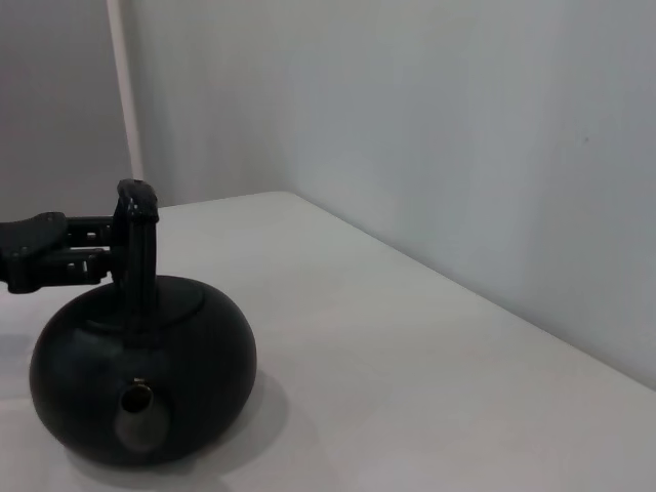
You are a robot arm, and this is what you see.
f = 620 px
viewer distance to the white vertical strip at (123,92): 47 in.
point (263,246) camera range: 26 in.
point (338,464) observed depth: 14 in.
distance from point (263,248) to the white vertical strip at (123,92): 28 in.
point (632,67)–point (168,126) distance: 35 in.
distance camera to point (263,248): 26 in.
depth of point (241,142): 35 in.
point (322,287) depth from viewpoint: 22 in.
